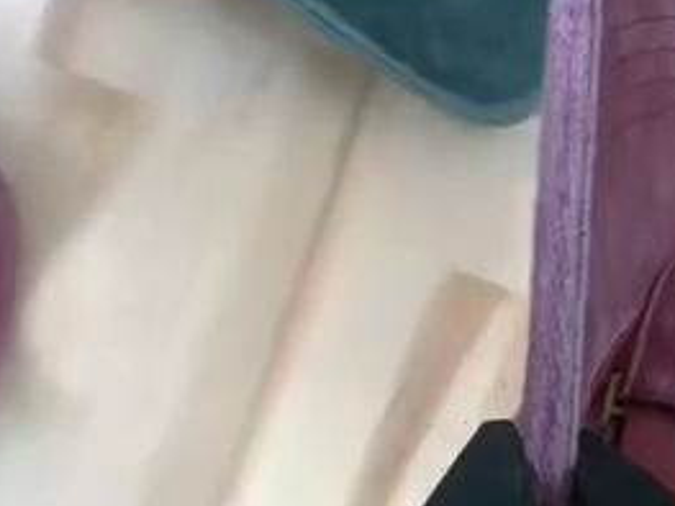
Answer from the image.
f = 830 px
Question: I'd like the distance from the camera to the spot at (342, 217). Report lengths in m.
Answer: 0.359m

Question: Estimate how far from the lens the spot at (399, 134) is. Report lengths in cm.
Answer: 35.8cm

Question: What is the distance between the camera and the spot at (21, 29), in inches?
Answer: 13.2in

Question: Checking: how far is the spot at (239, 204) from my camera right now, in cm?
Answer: 35.3cm

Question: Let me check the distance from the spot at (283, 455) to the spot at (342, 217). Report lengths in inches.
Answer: 4.2in

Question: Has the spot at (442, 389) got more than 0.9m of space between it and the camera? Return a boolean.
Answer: false

